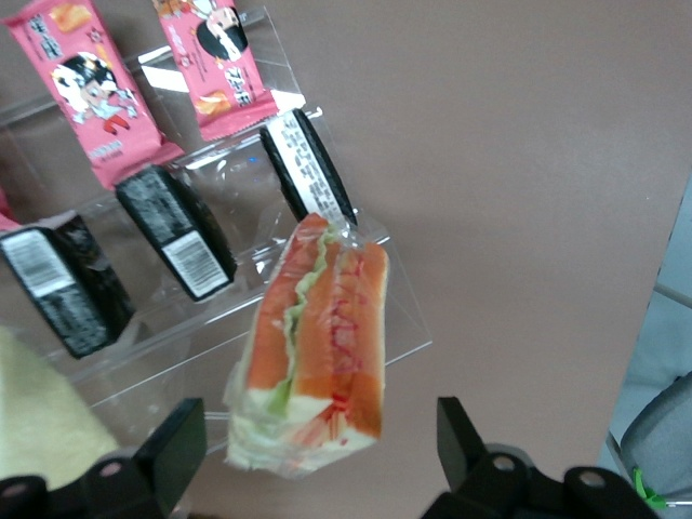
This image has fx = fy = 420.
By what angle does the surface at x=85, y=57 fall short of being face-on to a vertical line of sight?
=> 1°.
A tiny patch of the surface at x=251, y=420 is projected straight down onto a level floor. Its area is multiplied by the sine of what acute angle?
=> 51°.
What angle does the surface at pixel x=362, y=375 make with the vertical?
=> 25°.
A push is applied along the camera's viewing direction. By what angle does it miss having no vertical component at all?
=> 74°.
